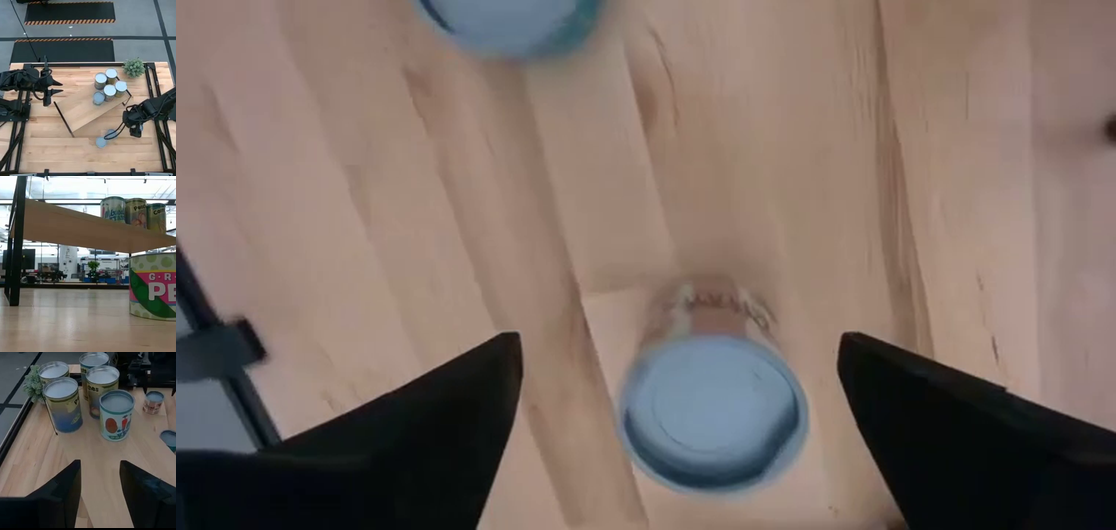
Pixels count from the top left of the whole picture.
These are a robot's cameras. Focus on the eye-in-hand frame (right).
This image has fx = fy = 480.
Distance from camera to the surface at (825, 333): does it exceed 16 centimetres? (yes/no)
Yes
What's the 3D distance the surface at (354, 250) to the small can at (713, 415)?
18.2 centimetres
camera distance: the small can at (713, 415) less than the surface at (354, 250)? (yes/no)
Yes
What depth would a depth sensor at the camera report for the surface at (472, 404)?
8.0 centimetres
